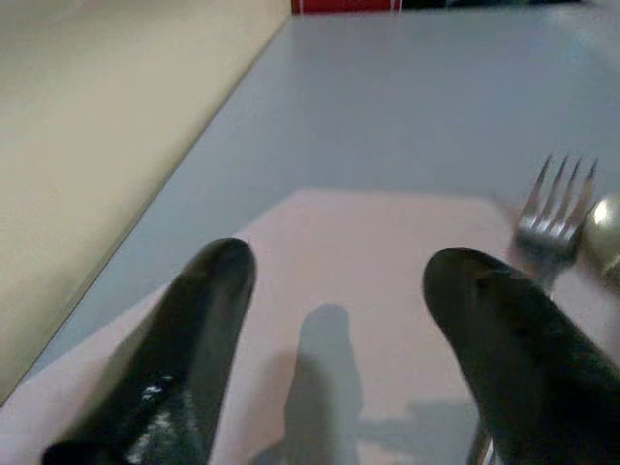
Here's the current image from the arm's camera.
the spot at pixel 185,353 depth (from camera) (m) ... 0.06
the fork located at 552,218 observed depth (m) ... 0.17
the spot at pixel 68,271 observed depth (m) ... 0.17
